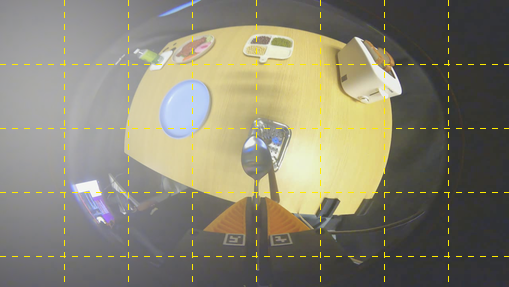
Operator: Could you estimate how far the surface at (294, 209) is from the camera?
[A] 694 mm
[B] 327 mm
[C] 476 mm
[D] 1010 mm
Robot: [B] 327 mm
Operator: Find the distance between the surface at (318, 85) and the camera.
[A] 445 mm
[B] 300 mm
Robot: [B] 300 mm
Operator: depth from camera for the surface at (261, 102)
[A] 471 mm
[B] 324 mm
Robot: [B] 324 mm
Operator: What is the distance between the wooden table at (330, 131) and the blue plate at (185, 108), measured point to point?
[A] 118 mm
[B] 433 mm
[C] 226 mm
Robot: [B] 433 mm
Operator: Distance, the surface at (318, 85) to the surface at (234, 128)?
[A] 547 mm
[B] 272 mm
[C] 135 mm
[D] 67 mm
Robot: [B] 272 mm
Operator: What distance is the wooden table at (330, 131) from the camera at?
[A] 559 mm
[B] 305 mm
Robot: [B] 305 mm
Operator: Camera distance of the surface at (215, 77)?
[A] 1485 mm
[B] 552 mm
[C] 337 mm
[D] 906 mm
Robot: [C] 337 mm
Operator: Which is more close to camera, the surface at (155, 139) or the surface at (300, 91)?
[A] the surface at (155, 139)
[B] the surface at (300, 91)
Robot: [B] the surface at (300, 91)
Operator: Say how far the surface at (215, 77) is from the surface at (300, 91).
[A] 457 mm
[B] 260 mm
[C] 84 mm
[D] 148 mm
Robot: [B] 260 mm
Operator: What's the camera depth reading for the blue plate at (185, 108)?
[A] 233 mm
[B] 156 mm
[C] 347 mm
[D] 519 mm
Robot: [C] 347 mm
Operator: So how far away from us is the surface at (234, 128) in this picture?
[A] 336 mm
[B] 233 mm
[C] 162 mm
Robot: [A] 336 mm
